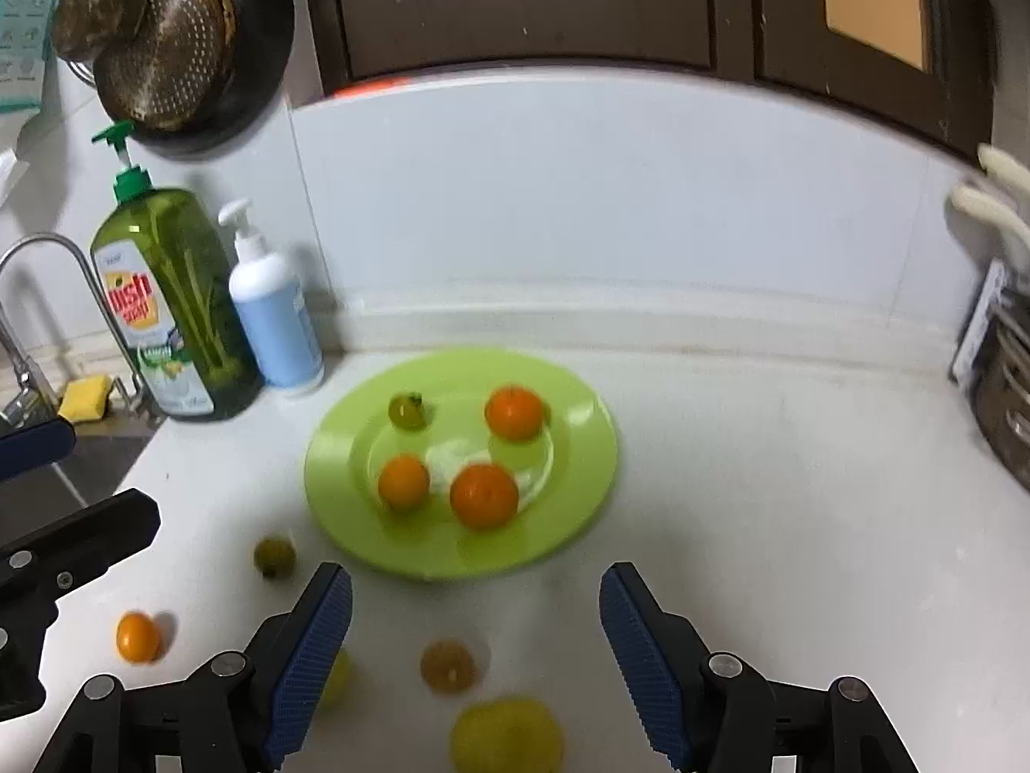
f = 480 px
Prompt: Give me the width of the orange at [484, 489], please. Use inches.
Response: 1.6

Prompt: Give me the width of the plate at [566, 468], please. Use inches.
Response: 8.5

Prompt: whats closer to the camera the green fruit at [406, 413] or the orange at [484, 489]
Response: orange

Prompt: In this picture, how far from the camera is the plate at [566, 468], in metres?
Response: 0.313

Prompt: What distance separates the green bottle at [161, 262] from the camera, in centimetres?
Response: 29.8

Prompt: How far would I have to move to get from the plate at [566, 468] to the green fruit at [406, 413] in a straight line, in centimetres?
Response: 12.4

